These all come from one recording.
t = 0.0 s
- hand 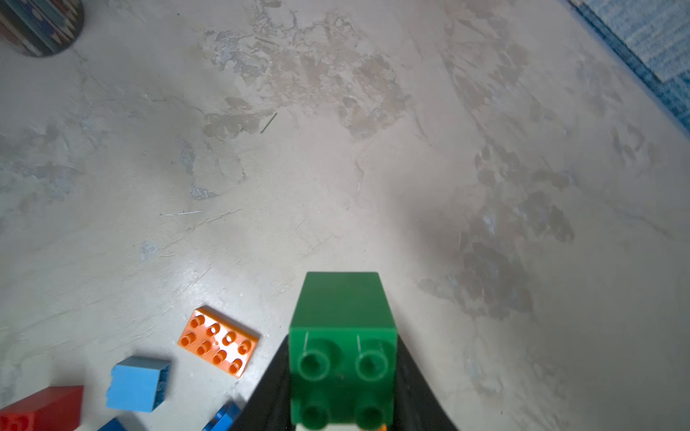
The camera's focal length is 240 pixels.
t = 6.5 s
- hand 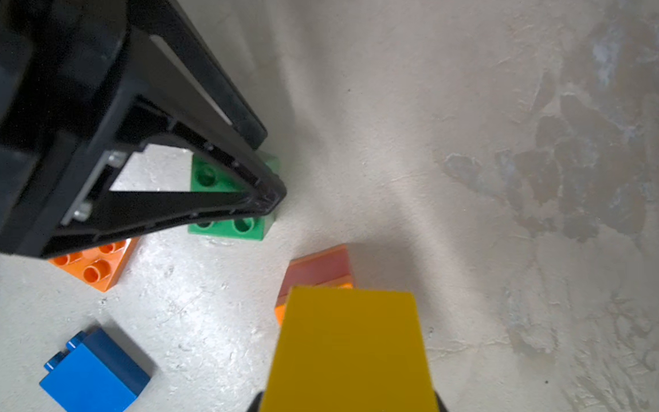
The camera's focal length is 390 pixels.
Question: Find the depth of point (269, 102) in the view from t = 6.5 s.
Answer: 19.7 centimeters

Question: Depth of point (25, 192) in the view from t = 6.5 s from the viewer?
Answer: 10.3 centimeters

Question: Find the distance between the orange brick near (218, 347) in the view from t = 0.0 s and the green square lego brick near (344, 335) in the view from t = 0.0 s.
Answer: 19.6 centimeters

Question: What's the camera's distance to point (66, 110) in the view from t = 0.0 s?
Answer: 25.3 centimeters

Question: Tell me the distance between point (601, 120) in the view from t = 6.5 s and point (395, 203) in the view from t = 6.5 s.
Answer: 11.8 centimeters

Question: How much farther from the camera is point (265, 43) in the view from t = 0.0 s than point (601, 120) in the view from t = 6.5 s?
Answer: 7.3 centimeters

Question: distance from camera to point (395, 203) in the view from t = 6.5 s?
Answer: 20.6 centimeters

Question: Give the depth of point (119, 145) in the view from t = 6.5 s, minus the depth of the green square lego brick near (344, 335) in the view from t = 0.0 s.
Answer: 2.8 centimeters

